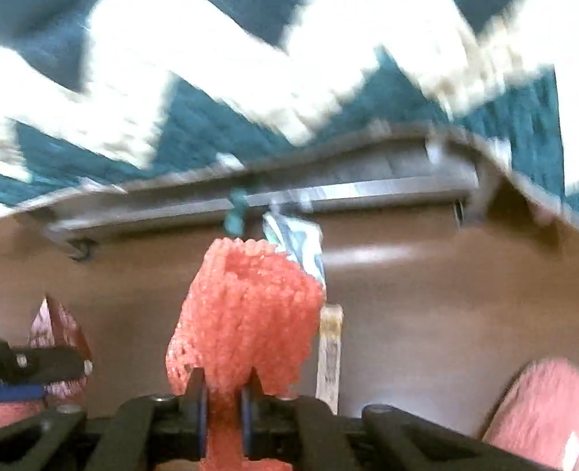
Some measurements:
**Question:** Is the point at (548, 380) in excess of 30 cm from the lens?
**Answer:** Yep

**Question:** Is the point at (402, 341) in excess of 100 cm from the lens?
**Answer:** Nope

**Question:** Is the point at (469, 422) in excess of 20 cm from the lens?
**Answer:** Yep

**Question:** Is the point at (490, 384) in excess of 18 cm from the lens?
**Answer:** Yep

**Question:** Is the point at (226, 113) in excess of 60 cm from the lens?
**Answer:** Nope

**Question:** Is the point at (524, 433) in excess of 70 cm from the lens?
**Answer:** Nope

